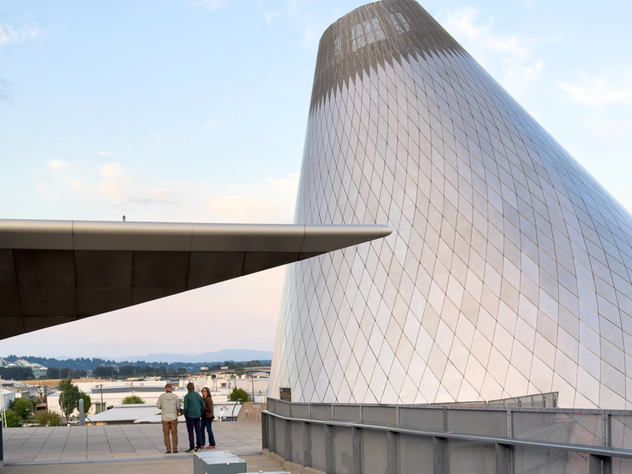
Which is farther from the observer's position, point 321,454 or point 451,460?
point 321,454

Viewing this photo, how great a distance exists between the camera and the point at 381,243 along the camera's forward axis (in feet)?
95.0

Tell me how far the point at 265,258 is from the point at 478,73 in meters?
23.5

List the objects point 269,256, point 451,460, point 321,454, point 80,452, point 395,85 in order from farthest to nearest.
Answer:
point 395,85 → point 80,452 → point 269,256 → point 321,454 → point 451,460

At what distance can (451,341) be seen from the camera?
25.3 m

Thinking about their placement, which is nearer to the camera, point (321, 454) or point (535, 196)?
point (321, 454)

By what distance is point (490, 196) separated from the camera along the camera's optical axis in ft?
90.8

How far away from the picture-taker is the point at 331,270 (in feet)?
101

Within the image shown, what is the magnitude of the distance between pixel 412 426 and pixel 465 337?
16792 mm

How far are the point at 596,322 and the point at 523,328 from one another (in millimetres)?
2415

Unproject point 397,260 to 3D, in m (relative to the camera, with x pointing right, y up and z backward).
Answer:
(3.25, -0.94, -28.05)

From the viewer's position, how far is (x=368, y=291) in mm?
28533

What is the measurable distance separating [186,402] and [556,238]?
53.2ft

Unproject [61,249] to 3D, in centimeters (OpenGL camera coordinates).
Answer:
(-479, -24, -1304)

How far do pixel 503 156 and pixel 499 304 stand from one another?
23.2ft

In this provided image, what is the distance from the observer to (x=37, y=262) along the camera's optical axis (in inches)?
526

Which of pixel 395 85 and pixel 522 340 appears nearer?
pixel 522 340

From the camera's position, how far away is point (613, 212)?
29.1 m

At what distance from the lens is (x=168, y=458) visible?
15.1m

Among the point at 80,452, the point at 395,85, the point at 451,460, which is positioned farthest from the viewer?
the point at 395,85

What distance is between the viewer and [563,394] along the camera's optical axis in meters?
22.8

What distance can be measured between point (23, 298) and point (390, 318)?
1557 centimetres

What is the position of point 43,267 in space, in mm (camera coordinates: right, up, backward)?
(-5327, -589, -13539)
